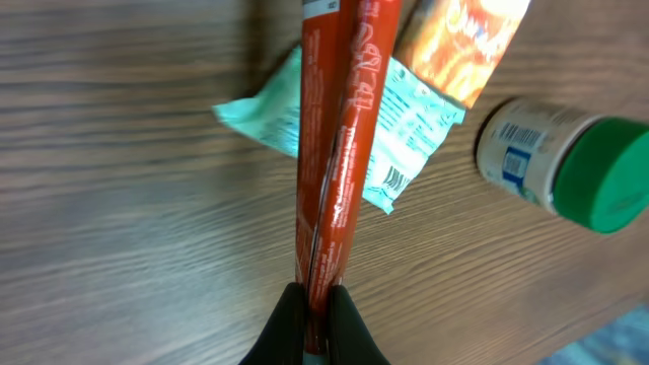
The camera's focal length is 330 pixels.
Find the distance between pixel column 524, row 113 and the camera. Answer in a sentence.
The depth of pixel column 524, row 113 is 214mm.
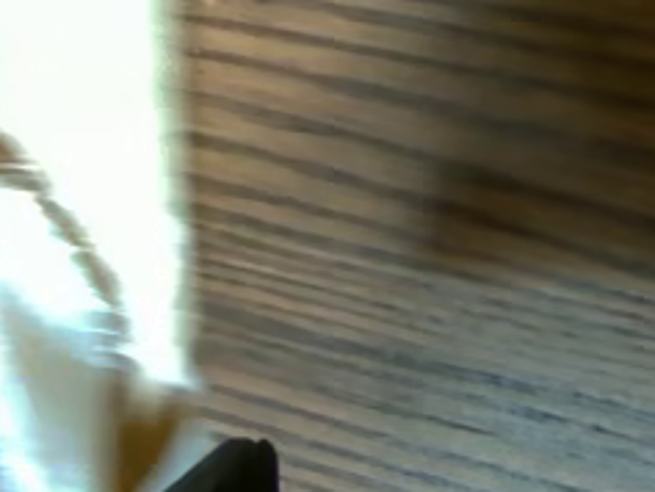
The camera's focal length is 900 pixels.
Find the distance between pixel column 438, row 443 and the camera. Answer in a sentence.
The depth of pixel column 438, row 443 is 131mm.
